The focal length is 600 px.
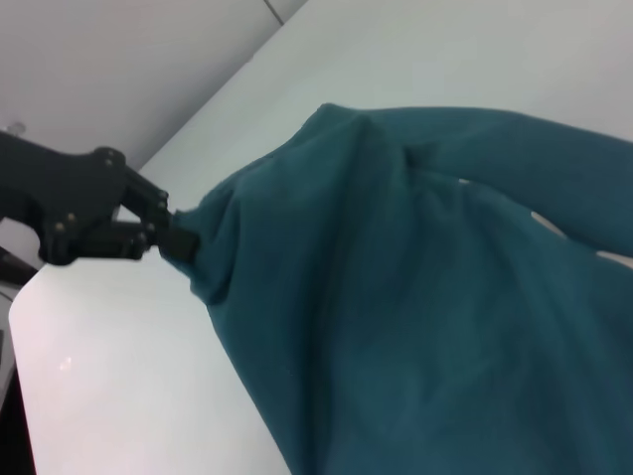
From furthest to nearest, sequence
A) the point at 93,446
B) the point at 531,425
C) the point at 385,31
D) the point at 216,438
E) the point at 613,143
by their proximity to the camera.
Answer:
the point at 385,31 → the point at 93,446 → the point at 216,438 → the point at 613,143 → the point at 531,425

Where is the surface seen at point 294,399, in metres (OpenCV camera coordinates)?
(-0.011, 0.085, 0.316)

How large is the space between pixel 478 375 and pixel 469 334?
0.022 m

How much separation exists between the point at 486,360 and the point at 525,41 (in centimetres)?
25.5

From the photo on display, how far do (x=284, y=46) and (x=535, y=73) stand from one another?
0.307m

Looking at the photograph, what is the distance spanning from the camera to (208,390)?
406mm

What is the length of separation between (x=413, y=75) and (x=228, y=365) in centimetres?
26.5

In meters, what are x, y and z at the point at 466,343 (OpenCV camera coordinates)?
(0.073, 0.051, 0.291)

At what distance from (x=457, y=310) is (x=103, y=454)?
27.6cm

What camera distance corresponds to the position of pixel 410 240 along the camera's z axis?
13.20 inches

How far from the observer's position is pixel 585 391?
25.1 centimetres

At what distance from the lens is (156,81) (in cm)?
65.2

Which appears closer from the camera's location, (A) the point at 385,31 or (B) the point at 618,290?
(B) the point at 618,290

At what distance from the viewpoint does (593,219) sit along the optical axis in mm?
302

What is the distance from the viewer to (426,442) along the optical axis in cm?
27.6

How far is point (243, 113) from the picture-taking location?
0.602 metres

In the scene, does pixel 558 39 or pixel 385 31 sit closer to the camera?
pixel 558 39

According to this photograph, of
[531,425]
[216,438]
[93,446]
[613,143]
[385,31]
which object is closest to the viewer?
[531,425]

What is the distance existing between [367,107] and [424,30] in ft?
0.284

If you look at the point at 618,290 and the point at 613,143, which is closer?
the point at 618,290

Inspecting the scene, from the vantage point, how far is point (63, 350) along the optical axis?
537mm

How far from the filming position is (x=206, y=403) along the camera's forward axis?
1.308 ft

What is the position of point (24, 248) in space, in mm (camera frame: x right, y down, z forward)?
(-324, 13, 677)
